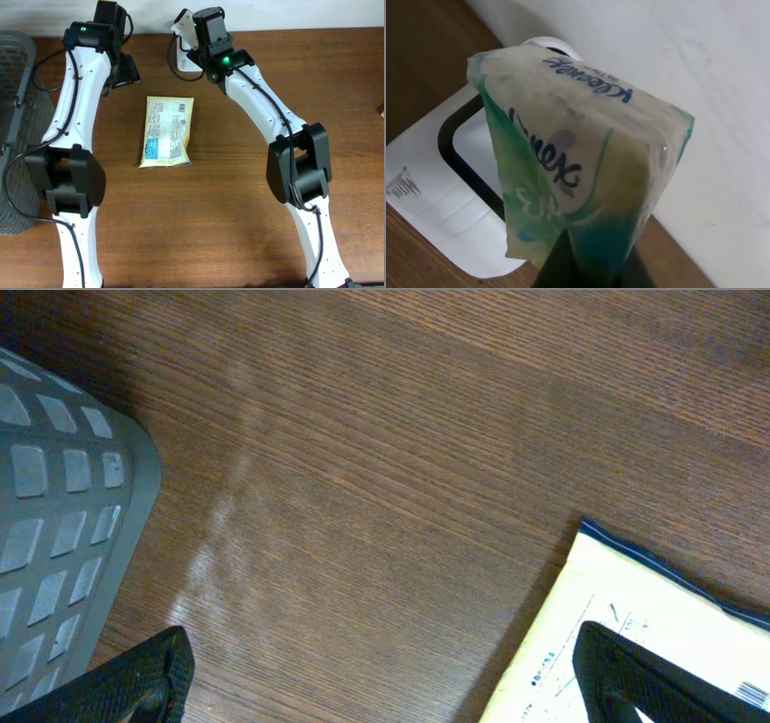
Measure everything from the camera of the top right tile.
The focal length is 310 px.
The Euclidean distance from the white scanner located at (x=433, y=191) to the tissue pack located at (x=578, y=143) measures 11 cm.
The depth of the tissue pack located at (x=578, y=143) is 7 cm.
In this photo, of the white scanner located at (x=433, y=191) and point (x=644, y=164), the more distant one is the white scanner located at (x=433, y=191).
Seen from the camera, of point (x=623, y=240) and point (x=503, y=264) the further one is point (x=503, y=264).
